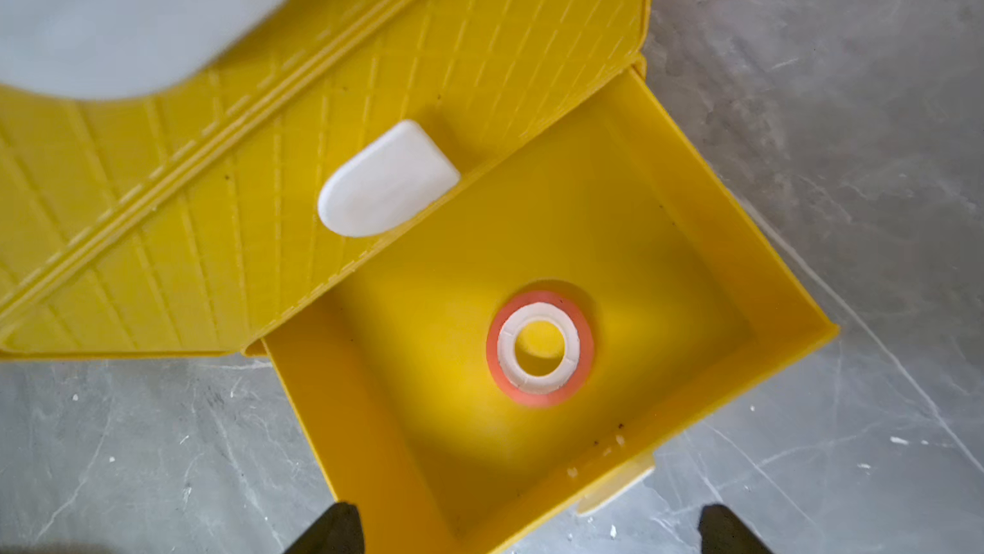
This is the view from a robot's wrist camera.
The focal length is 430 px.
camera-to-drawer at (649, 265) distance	21 cm
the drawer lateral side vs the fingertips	right
